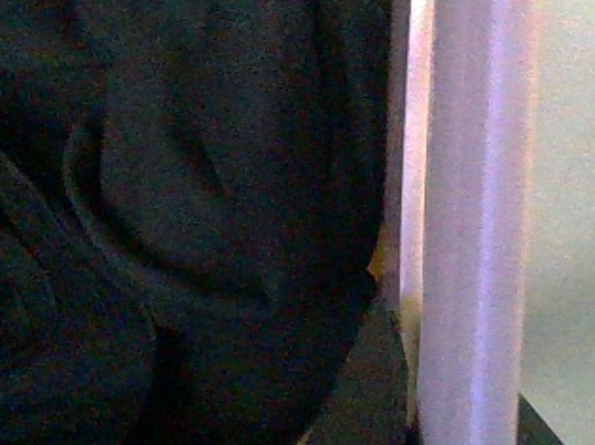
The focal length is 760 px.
Operator: Depth reading at the spot at pixel (27, 2), in cm? No need to be exact.
Robot: 23 cm.
Operator: Report the depth value at the spot at pixel (169, 341). Give it in cm. No need to be exact.
Robot: It's roughly 25 cm from the lens.
Operator: Please give distance of the spot at pixel (169, 341) from the spot at pixel (35, 158). Give it in cm. No need to be exact.
Robot: roughly 8 cm
Operator: Could you estimate how far the spot at pixel (46, 286) is from the camera, in cm? No need to be exact.
Robot: The depth is 25 cm.
Operator: Between the spot at pixel (46, 286) and the spot at pixel (31, 89), how far is it, in cm? No need to be exact.
Robot: Roughly 6 cm.
